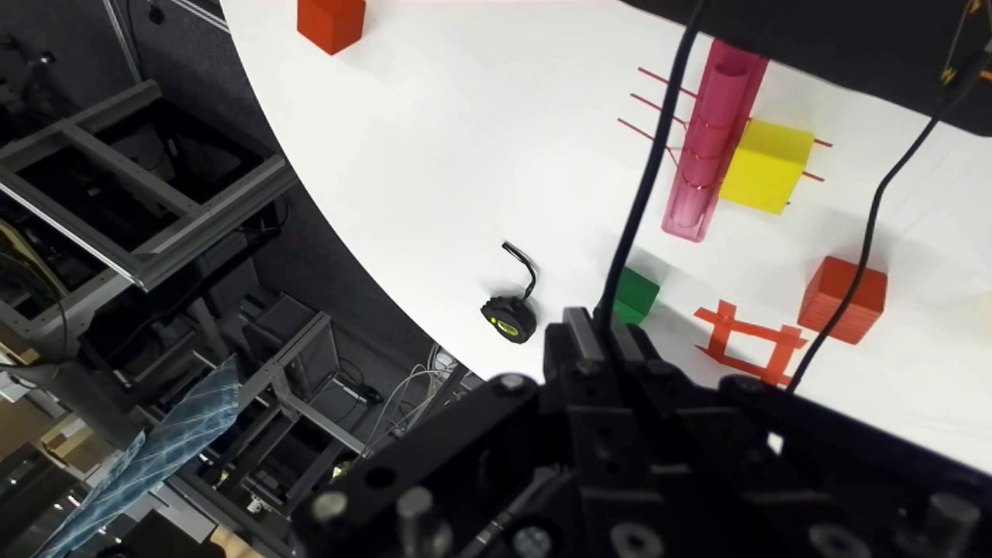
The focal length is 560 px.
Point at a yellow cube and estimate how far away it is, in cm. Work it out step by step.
Pixel: (773, 148)
Edge pixels: (753, 207), (780, 125)
Apparent size = sqrt((780 - 753)**2 + (207 - 125)**2) = 86 px
Physical size ~ 6.7 cm
Depth = focal length * physical size / apparent size = 560 * 6.7 / 86 = 43.6 cm
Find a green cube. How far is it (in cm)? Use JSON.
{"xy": [638, 289], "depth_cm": 65.7}
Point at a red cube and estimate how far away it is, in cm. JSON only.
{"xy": [828, 287], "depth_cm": 50.0}
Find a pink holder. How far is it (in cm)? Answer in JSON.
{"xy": [735, 67], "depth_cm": 44.2}
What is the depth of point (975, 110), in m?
0.384
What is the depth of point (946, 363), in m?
0.531
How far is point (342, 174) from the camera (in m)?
0.900
